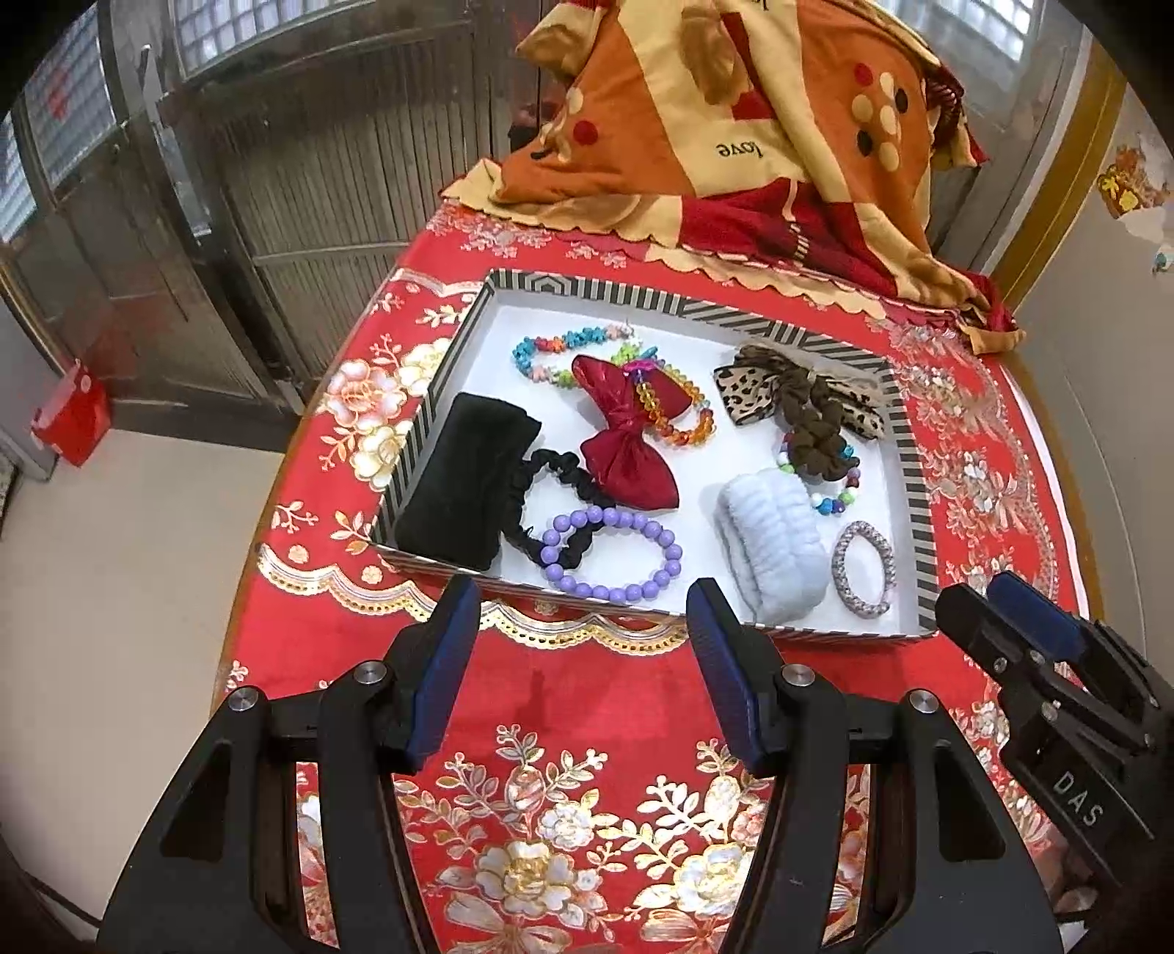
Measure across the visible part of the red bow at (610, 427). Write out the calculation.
Real span ~ 10.0 cm
Edge pixels: (578, 355), (646, 509)
Span in the image = sqrt((646 - 578)**2 + (509 - 355)**2) = 168 px
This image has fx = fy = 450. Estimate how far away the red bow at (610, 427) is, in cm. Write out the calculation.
Distance from the camera = focal length * real span / span in the image = 450 * 10.0 / 168 = 26.8 cm
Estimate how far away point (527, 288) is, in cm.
32.5
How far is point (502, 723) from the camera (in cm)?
20.5
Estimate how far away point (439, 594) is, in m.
0.235
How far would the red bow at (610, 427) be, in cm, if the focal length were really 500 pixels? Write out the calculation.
Distance from the camera = focal length * real span / span in the image = 500 * 10.0 / 168 = 29.8 cm
